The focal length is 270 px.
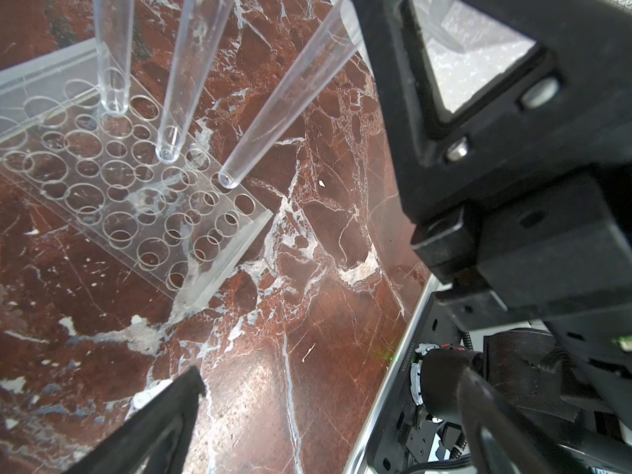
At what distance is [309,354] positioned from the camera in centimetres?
22.3

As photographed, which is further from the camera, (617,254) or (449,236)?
(449,236)

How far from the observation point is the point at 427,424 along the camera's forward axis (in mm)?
267

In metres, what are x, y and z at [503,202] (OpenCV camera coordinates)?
(0.052, -0.009, 0.072)

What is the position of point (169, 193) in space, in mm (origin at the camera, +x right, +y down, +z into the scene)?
(-100, -28, 186)

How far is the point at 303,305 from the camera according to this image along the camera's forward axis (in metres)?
0.230

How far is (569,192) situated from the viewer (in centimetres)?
5.8

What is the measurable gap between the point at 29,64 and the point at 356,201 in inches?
10.11

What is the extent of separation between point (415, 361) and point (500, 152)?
262mm

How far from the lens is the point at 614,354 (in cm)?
8.4

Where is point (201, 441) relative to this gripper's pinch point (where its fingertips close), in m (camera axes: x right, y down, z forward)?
(-0.074, 0.067, 0.073)

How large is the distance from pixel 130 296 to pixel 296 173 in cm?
15.9

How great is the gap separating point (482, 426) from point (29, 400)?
7.68 inches

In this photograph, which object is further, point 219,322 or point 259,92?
point 259,92

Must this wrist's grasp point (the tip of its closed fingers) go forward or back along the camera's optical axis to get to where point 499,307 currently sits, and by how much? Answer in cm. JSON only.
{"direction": "back", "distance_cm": 2.5}

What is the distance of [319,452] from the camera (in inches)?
8.21

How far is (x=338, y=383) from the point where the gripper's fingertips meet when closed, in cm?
15.6

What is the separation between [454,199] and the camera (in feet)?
0.256

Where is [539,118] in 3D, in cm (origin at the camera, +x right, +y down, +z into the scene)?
(5.3, -2.6, 6.0)

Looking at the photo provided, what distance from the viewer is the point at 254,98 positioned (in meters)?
0.249

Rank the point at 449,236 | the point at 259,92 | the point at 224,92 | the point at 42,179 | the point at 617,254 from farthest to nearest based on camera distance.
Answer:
the point at 259,92 → the point at 224,92 → the point at 42,179 → the point at 449,236 → the point at 617,254

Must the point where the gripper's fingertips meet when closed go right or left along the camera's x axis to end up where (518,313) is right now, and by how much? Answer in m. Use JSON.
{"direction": "right", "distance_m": 0.050}

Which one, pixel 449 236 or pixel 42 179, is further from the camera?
pixel 42 179

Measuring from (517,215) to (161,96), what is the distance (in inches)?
9.10

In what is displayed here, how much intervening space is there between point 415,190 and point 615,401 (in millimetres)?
115

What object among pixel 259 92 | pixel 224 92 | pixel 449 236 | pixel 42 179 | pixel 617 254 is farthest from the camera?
pixel 259 92

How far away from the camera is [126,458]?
0.214 feet
